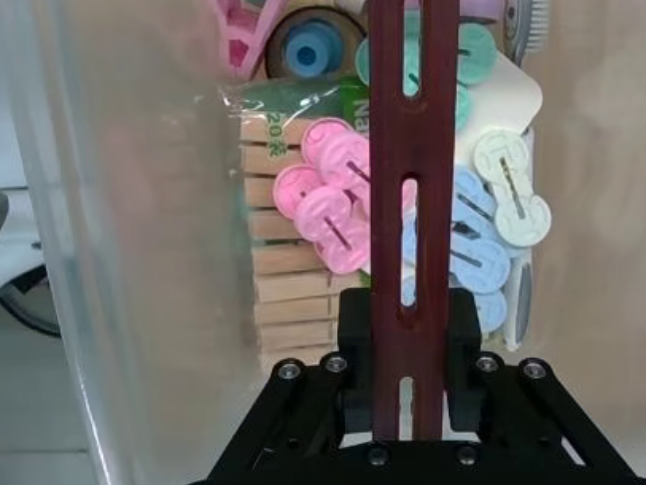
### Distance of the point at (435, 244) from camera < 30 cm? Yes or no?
Yes

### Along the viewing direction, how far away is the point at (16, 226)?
51.4 cm

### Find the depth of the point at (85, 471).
101.2 cm

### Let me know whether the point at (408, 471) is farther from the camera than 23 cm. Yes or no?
No

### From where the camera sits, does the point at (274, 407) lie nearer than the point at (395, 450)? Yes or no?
No

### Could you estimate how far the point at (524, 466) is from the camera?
11.7 cm

